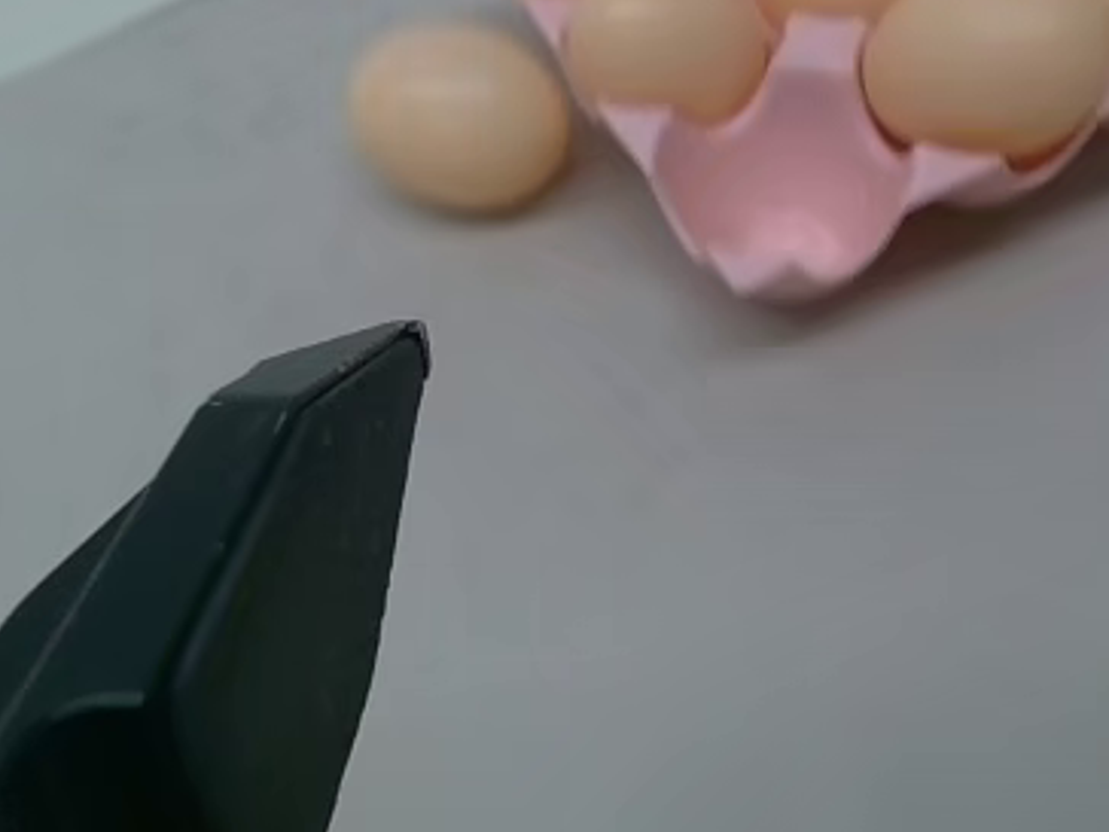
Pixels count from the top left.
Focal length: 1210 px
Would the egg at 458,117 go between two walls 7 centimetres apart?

yes

